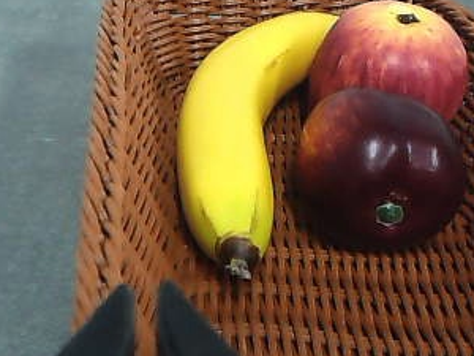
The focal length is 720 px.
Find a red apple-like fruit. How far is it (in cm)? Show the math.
Pixel: (389, 45)
Edges: (320, 50), (466, 64)
Size in the image = sqrt((466 - 320)^2 + (64 - 50)^2) = 147 px
Actual size: about 6.4 cm
Depth = focal length * actual size / size in the image = 720 * 6.4 / 147 = 31.3 cm
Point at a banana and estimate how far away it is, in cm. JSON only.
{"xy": [226, 195], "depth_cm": 26.2}
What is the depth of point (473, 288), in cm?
27.9
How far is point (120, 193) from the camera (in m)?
0.24
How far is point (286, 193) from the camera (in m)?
0.32
